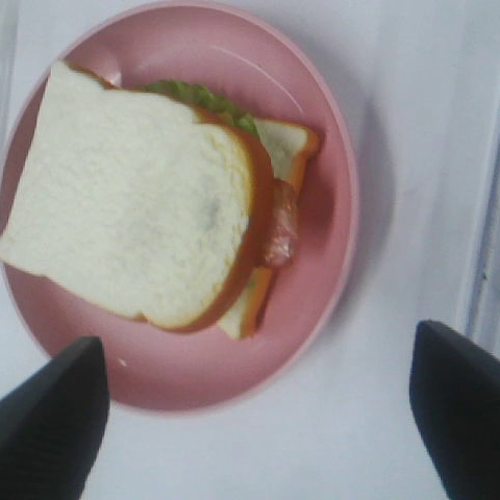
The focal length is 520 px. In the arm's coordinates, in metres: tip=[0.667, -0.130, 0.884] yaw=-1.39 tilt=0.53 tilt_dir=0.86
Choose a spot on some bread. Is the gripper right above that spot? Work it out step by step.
Bread: pixel (139, 213)
Going straight down, the gripper lands at: (330, 314)
Error right in the picture ≈ -0.079 m
Error up in the picture ≈ 0.043 m
Picture right, in the arm's axes = (cos(yaw), sin(yaw)) = (cos(-1.39), sin(-1.39)) = (0.180, -0.984)
Picture up, in the arm's axes = (-sin(yaw), cos(yaw)) = (0.984, 0.180)
Move = error right × picture right + error up × picture up = -0.079 × (0.180, -0.984) + 0.043 × (0.984, 0.180) = (0.028, 0.085) m
Target = tip + move = (0.667, -0.130) + (0.028, 0.085) = (0.695, -0.045) m
Distance to move = √(0.028² + 0.085²) = 0.089 m
Lined up (within 0.02 m)? 0.089 ≥ 0.02, so no
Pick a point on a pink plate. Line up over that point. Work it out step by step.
Pink plate: pixel (215, 46)
Going straight down, the gripper lands at: (330, 314)
Error right in the picture ≈ -0.061 m
Error up in the picture ≈ 0.129 m
Picture right, in the arm's axes = (cos(yaw), sin(yaw)) = (cos(-1.39), sin(-1.39)) = (0.180, -0.984)
Picture up, in the arm's axes = (-sin(yaw), cos(yaw)) = (0.984, 0.180)
Move = error right × picture right + error up × picture up = -0.061 × (0.180, -0.984) + 0.129 × (0.984, 0.180) = (0.116, 0.083) m
Target = tip + move = (0.667, -0.130) + (0.116, 0.083) = (0.783, -0.047) m
Distance to move = √(0.116² + 0.083²) = 0.143 m
Lined up already (within 0.02 m)? 0.143 ≥ 0.02, so no
